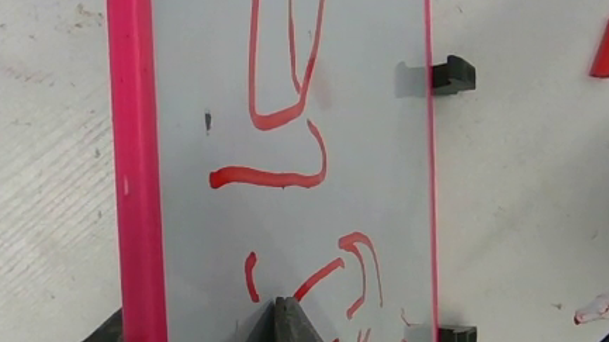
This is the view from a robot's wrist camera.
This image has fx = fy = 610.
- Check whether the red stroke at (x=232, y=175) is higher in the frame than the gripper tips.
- Yes.
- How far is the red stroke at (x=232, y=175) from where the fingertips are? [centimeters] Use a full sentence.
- The gap between the jaw tips and the red stroke at (x=232, y=175) is about 3.7cm.
